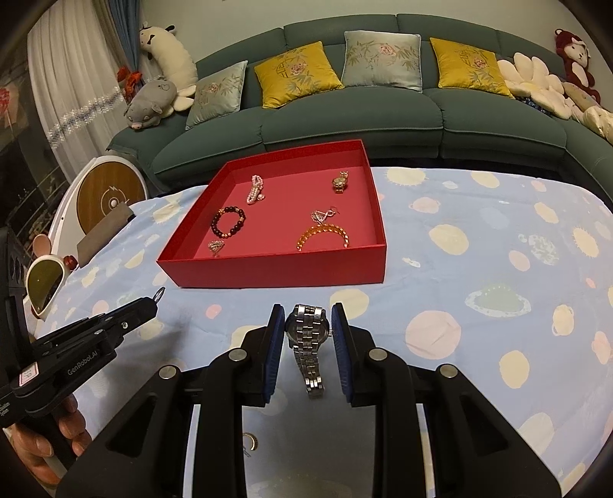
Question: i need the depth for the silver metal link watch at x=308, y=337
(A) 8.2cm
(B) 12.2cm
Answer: B

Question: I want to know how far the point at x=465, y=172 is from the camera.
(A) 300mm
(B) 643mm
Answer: A

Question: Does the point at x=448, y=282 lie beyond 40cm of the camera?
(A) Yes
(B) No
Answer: B

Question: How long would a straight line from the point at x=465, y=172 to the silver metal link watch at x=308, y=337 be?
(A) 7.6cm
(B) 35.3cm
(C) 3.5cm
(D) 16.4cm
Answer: B

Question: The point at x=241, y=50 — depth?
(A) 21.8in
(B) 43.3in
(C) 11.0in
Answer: B

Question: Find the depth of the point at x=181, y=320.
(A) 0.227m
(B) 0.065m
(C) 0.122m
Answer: A

